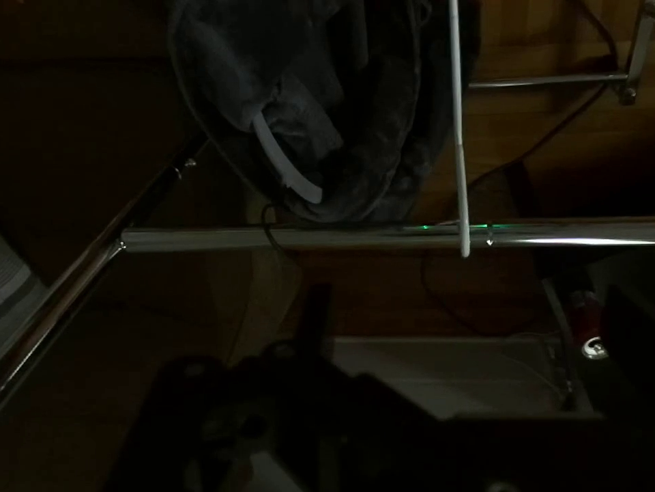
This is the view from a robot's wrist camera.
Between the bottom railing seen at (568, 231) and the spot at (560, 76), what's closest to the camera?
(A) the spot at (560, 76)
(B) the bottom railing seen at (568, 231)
B

